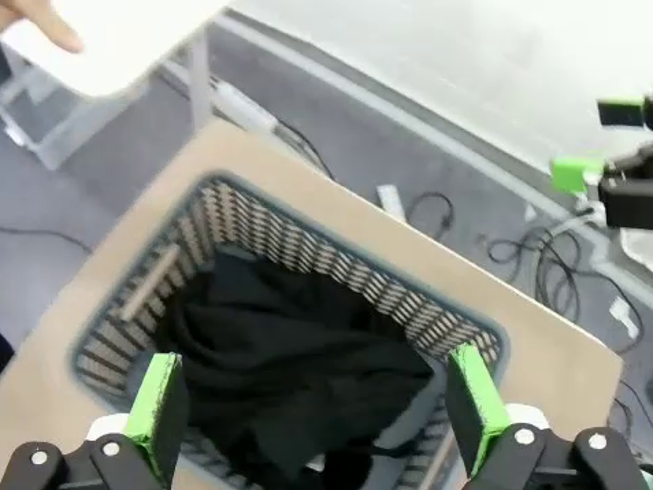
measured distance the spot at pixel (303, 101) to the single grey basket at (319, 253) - 55.9 inches
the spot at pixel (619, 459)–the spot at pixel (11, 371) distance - 21.2 inches
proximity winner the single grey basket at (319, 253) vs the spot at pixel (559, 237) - the single grey basket at (319, 253)
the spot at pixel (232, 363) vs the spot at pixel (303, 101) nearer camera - the spot at pixel (232, 363)
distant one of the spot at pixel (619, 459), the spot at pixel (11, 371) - the spot at pixel (11, 371)
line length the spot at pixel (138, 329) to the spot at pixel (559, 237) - 62.0 inches
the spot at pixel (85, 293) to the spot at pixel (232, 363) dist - 8.4 inches
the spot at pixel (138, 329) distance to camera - 17.4 inches
